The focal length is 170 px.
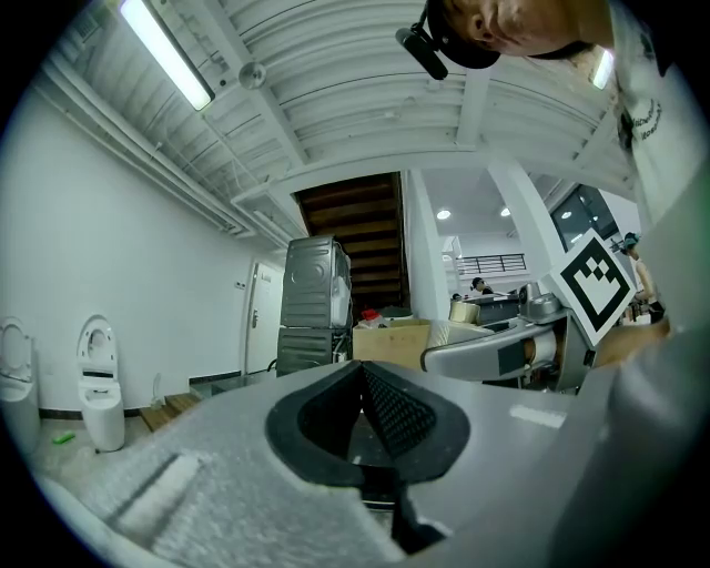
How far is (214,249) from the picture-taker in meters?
1.94

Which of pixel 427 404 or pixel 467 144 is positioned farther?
pixel 467 144

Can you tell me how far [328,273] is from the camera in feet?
4.46

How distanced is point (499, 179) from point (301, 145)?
1937mm

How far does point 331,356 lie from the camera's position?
3.868ft

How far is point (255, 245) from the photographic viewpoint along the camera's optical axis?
2756 mm

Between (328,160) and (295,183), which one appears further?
(295,183)

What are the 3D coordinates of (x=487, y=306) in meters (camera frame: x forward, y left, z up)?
(1.074, -0.985, -0.193)

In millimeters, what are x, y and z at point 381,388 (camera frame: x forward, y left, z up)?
(81, -13, -58)

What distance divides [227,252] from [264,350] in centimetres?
181.4

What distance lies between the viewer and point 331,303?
50.90 inches

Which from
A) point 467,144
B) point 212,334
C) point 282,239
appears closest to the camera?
point 467,144

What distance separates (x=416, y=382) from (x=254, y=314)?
3.15 m

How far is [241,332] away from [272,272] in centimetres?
129.5

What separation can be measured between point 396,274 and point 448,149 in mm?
1767

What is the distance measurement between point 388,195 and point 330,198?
2.289ft

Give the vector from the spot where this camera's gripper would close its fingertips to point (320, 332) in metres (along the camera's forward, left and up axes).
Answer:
(1.137, 0.295, -0.342)

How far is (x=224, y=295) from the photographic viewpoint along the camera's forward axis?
2100 millimetres

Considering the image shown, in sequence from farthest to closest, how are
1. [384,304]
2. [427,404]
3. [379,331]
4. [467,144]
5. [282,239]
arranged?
[384,304] > [282,239] > [467,144] > [379,331] > [427,404]

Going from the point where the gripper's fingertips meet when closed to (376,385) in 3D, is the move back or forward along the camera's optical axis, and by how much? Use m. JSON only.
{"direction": "back", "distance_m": 0.025}

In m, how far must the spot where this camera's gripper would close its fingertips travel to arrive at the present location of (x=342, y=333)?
1.31

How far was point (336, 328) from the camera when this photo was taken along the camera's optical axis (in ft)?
4.26

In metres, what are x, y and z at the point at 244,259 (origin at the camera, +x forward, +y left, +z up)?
(2.505, 1.896, 0.375)

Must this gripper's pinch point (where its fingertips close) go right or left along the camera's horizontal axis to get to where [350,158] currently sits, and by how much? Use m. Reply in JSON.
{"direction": "left", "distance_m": 0.074}

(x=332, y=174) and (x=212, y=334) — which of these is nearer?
(x=332, y=174)

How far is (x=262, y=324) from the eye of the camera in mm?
2750

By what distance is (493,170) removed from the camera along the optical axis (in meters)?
1.19
